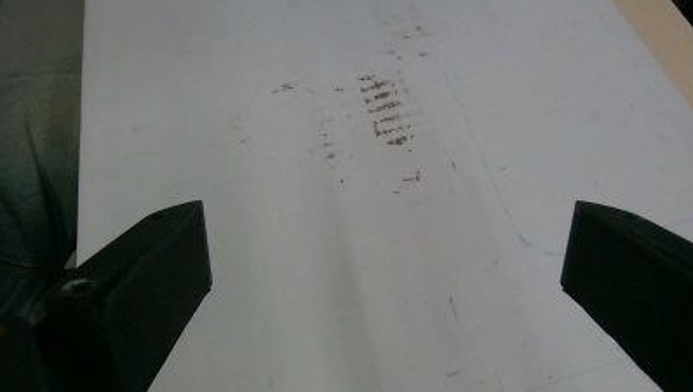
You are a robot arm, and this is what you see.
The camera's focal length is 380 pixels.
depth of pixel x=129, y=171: 11.0 inches
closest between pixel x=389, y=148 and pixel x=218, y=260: pixel x=218, y=260
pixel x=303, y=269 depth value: 10.1 inches
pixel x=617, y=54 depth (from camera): 13.6 inches
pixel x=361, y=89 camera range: 12.5 inches
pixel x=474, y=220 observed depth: 10.8 inches
